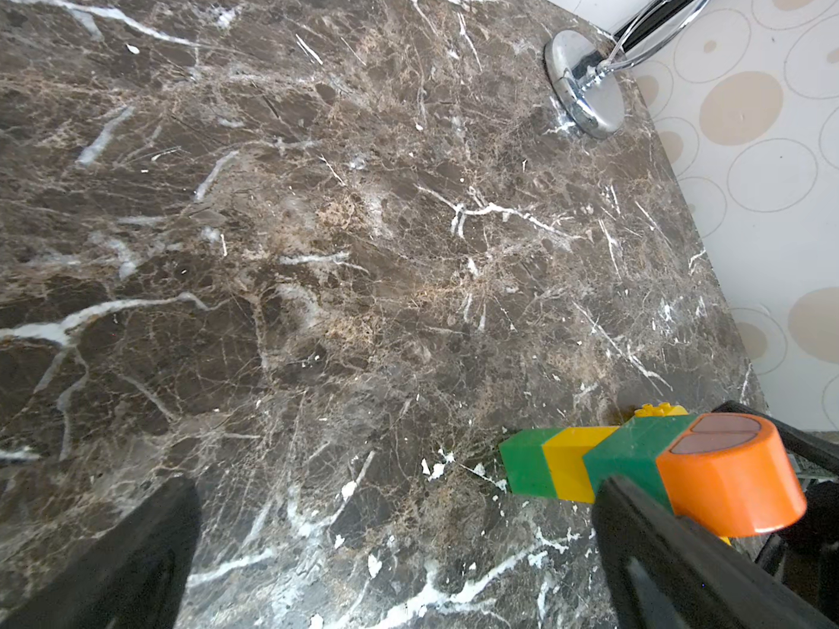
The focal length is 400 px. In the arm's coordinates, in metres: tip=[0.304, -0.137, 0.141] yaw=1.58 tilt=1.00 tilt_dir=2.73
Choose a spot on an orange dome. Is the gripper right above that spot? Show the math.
Orange dome: pixel (730, 476)
Spot straight below the gripper: (253, 480)
Offset right in the image ~ 0.166 m
Offset up in the image ~ 0.000 m
Image right, in the arm's axes = (cos(yaw), sin(yaw)) = (cos(1.58), sin(1.58)) = (-0.009, 1.000)
Image up, in the arm's axes = (-sin(yaw), cos(yaw)) = (-1.000, -0.009)
Move = offset right * image right + offset up * image up = 0.166 * (-0.009, 1.000) + 0.000 * (-1.000, -0.009) = (-0.001, 0.166) m
Goal = tip + move = (0.304, -0.137) + (-0.001, 0.166) = (0.303, 0.029) m
Length of the move = sqrt((-0.001)**2 + 0.166**2) = 0.166 m
Lined up (within 0.02 m)? 0.166 >= 0.02, so no
